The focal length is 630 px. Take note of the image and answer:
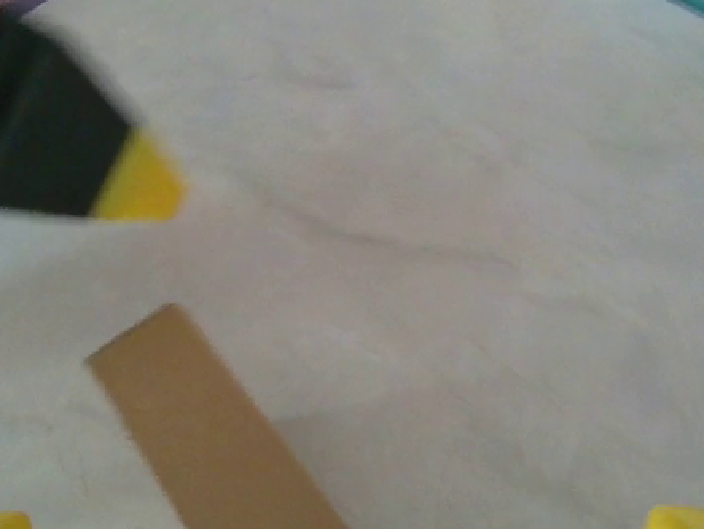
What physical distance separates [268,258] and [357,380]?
4.28 inches

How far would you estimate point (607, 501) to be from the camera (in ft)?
1.02

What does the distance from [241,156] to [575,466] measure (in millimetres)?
313

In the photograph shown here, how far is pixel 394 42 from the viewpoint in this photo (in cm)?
52.9

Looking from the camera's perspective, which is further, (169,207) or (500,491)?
(500,491)

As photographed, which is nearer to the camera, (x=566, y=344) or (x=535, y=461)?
(x=535, y=461)

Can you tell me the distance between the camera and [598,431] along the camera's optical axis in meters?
0.33

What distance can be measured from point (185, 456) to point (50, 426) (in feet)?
0.69

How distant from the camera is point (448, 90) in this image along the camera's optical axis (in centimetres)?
48.9

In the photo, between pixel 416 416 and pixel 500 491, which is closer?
pixel 500 491

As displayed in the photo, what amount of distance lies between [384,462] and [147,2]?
499 millimetres

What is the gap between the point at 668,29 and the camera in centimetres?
49.8

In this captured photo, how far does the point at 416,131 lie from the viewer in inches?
18.44

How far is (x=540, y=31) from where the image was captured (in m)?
0.51

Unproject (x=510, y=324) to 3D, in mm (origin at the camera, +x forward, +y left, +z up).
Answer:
(373, -94, -36)

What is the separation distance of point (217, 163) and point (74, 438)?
0.22 meters

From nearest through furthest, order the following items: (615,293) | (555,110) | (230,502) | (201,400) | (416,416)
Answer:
(230,502)
(201,400)
(416,416)
(615,293)
(555,110)

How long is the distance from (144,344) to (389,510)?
16.5 centimetres

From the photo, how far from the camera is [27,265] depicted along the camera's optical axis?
44.1 cm

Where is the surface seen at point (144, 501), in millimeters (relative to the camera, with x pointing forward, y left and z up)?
(335, 116, -132)

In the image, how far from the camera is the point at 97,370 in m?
0.23

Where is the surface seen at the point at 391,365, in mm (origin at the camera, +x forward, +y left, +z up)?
(366, -23, -60)

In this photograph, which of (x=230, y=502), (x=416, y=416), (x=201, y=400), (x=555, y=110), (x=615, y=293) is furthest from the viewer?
(x=555, y=110)
